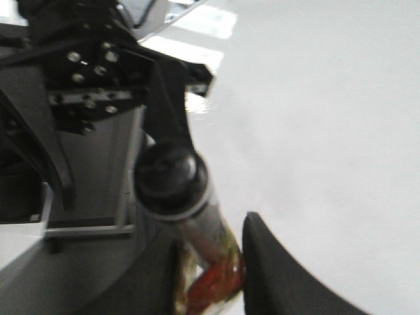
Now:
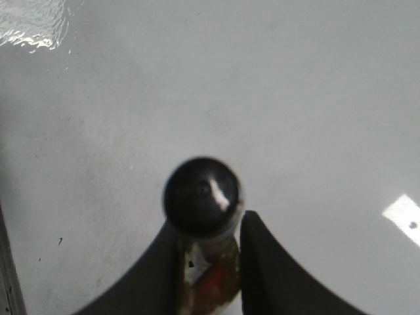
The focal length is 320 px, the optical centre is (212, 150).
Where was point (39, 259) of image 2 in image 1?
hidden
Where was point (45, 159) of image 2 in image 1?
hidden
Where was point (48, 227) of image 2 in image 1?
hidden
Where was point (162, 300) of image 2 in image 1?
on the gripper
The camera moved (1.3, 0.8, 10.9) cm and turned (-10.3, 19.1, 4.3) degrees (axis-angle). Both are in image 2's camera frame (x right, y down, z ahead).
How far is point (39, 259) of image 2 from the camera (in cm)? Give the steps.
Same point in image 1: hidden, so can't triangulate
Estimated depth ≈ 21.0 cm
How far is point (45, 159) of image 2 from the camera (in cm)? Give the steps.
Same point in image 1: hidden, so can't triangulate
Estimated depth ≈ 24.7 cm
